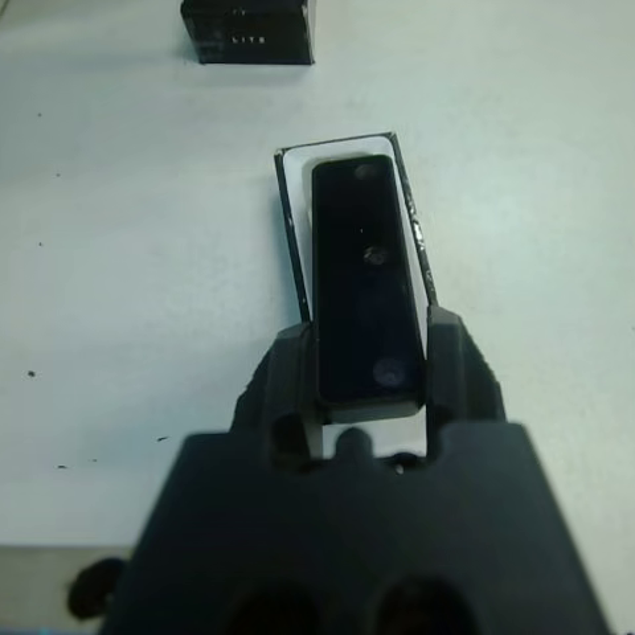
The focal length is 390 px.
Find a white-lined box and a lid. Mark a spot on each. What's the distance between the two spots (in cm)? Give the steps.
White-lined box: at (300, 216), depth: about 14.6 cm
Lid: at (248, 31), depth: about 17.1 cm
Offset in the image plane: about 9.4 cm
Depth offset = 17.1 - 14.6 = 2.5 cm
Straight-line distance = sqrt(offset in the image plane^2 + depth offset^2) = sqrt(9.4^2 + 2.5^2) = 9.7 cm
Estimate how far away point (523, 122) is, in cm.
18.6
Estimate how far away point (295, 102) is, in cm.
18.4
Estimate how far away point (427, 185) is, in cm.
17.6
